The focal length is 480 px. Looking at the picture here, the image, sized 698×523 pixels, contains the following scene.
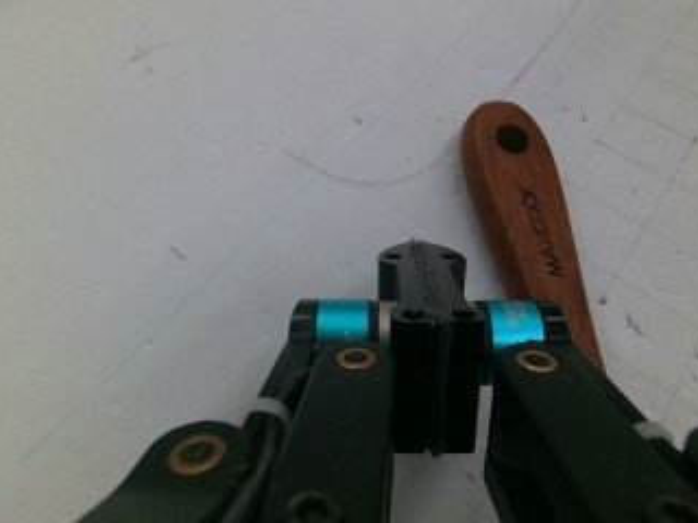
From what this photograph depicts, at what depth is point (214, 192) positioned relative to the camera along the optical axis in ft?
0.445

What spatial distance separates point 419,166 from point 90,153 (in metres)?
0.098

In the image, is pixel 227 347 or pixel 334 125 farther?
pixel 334 125

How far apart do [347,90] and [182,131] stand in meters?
0.053

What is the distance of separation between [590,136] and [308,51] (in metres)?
0.097

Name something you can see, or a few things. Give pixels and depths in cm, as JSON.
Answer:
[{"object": "spoon handle", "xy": [531, 214], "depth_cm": 11.8}]

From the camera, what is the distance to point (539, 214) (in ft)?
0.389

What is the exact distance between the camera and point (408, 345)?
0.247 feet

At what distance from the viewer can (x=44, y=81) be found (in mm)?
158

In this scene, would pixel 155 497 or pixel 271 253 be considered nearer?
pixel 155 497

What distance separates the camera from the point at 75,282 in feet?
0.405

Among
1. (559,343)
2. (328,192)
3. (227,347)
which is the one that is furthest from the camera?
(328,192)

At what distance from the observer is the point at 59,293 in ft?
0.400

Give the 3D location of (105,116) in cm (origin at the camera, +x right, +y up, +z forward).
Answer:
(-7.5, 4.5, 15.0)

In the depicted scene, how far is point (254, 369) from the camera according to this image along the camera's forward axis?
0.367ft

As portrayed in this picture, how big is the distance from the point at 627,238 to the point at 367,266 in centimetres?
7.2

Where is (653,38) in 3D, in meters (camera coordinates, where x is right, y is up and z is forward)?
(0.109, 0.080, 0.163)

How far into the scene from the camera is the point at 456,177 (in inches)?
5.37
